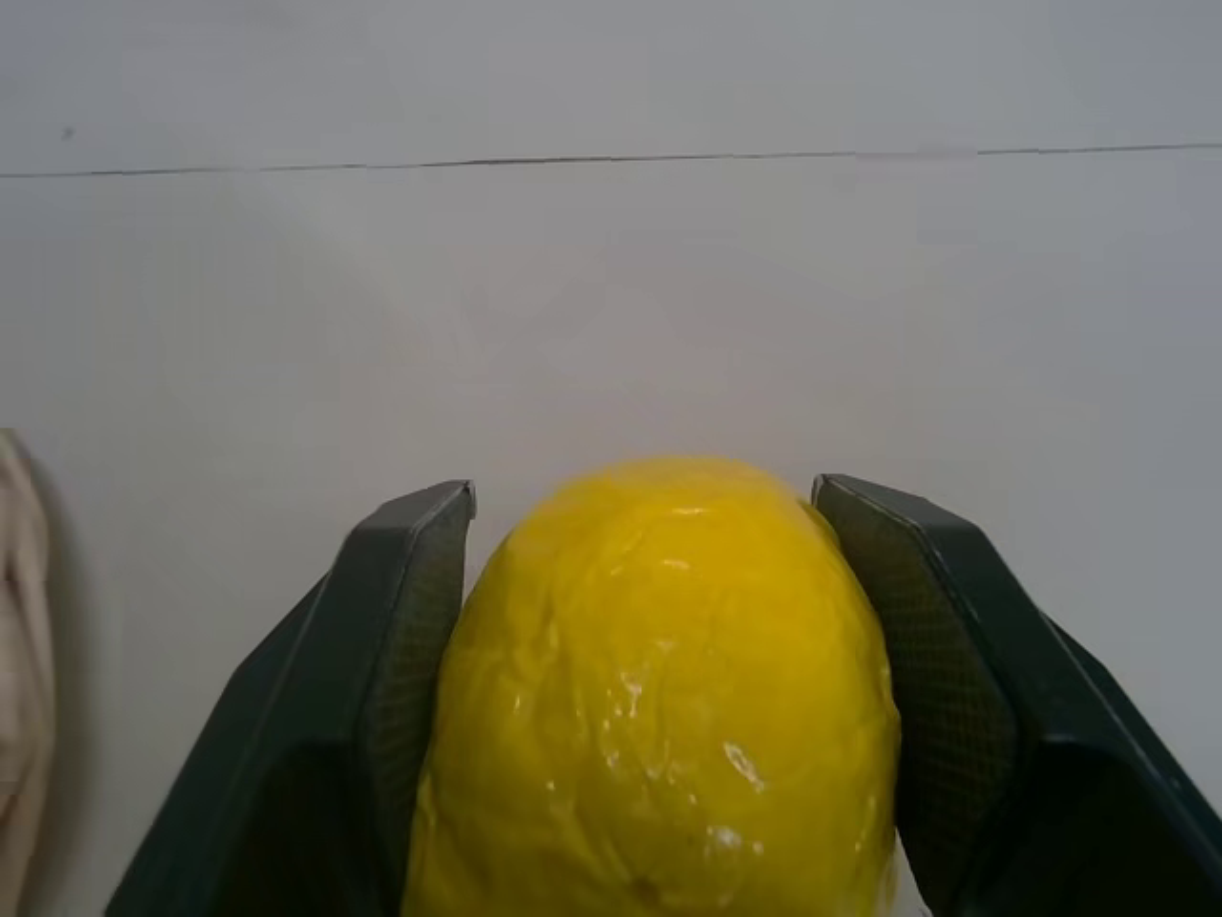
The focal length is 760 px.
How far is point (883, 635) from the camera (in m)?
0.075
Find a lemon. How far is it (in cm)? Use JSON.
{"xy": [669, 721], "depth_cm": 6.1}
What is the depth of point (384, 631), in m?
0.061
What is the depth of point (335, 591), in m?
0.065
